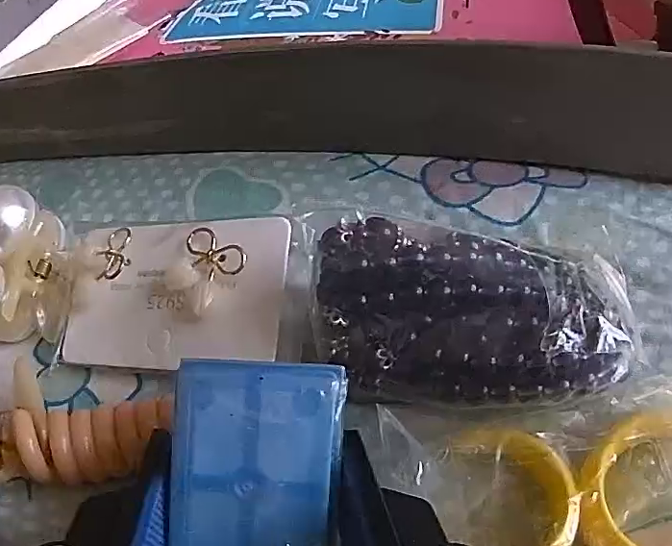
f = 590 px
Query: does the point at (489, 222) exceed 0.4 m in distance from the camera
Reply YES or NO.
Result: NO.
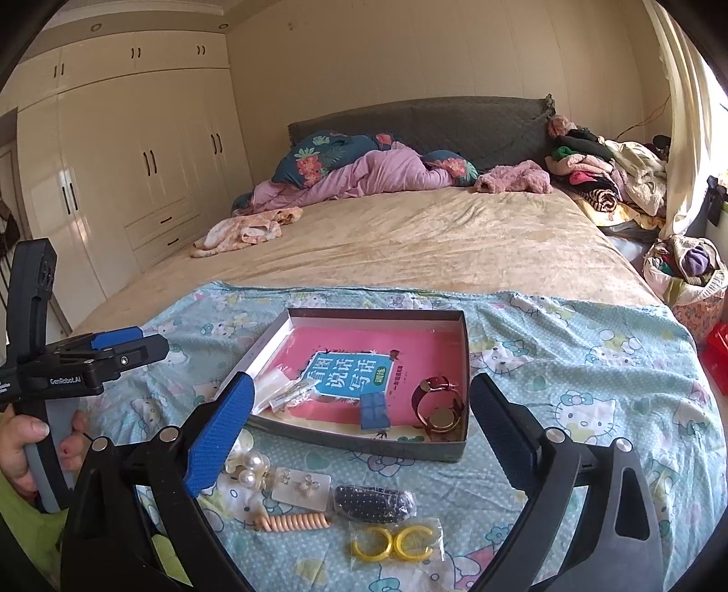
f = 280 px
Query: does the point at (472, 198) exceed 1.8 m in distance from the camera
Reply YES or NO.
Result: NO.
